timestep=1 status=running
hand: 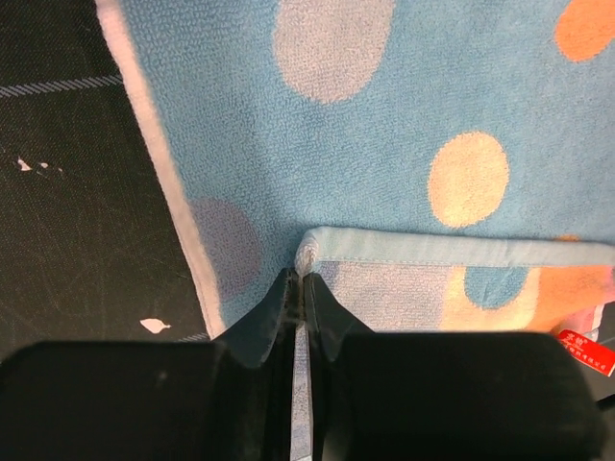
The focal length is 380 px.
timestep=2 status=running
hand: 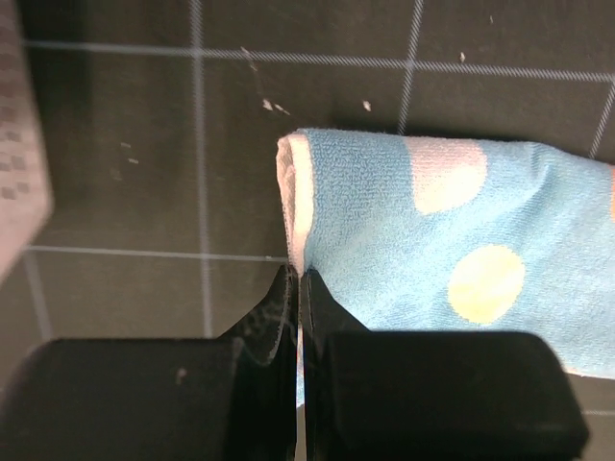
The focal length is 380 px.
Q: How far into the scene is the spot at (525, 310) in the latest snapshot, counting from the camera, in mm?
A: around 209 mm
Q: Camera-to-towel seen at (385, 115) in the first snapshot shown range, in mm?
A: around 146 mm
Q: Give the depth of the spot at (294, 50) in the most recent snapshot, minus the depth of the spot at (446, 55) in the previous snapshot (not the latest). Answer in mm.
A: 37 mm
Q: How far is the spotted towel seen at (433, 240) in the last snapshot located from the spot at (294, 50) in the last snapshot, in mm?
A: around 113 mm
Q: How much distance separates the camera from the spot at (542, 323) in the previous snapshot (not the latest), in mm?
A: around 225 mm
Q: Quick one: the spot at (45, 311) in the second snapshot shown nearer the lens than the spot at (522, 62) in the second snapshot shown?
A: no
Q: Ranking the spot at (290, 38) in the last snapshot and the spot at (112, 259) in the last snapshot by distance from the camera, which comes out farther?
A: the spot at (112, 259) in the last snapshot
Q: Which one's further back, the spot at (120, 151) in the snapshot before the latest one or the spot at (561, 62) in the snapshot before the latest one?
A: the spot at (561, 62) in the snapshot before the latest one
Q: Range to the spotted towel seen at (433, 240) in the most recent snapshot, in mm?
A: around 177 mm
